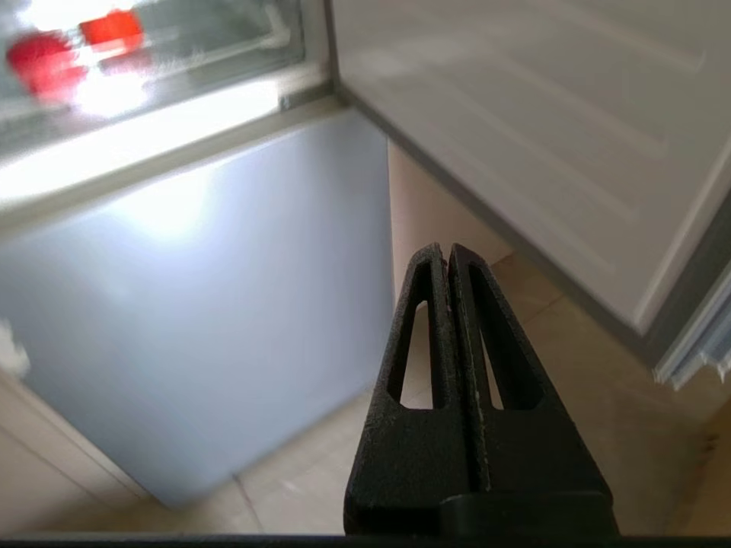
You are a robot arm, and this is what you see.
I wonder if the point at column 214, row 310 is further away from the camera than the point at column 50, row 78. yes
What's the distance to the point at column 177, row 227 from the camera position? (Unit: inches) 27.1
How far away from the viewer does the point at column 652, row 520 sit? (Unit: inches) 41.0
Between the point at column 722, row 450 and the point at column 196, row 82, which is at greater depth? point at column 722, row 450
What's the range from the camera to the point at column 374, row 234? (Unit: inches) 36.6
